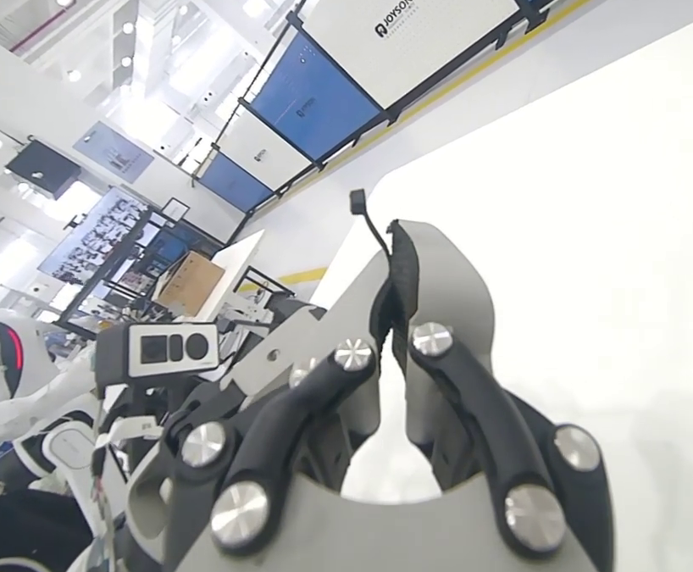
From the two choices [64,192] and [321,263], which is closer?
[321,263]

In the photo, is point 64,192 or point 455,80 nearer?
point 455,80

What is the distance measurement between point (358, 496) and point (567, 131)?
40.5 cm

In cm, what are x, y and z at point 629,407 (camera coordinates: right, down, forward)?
(16.4, 7.1, 19.7)

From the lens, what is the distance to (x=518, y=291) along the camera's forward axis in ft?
1.004

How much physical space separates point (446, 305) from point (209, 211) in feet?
17.061

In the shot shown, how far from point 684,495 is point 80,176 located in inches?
200.05

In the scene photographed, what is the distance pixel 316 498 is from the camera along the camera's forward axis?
6.8 centimetres

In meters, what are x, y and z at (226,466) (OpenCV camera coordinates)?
(-0.020, 0.031, 0.077)

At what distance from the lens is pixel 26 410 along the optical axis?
1.212 meters

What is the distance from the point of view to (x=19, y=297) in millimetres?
4674

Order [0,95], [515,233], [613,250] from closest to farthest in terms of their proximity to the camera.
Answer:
[613,250] → [515,233] → [0,95]

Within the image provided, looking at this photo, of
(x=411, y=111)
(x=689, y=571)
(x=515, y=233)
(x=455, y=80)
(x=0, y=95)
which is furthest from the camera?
(x=0, y=95)

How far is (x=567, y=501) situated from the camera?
0.060 meters

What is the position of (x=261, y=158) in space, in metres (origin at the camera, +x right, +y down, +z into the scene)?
(-0.885, -1.437, 4.298)

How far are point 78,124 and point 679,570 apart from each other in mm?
5113

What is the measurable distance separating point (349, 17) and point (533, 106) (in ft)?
8.187

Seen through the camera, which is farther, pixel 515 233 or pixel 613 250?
pixel 515 233

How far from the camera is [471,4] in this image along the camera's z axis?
194.4 centimetres

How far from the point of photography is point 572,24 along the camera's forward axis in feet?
5.320

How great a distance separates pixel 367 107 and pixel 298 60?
2.025 ft

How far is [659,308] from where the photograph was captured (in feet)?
0.666

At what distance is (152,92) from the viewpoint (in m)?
5.149
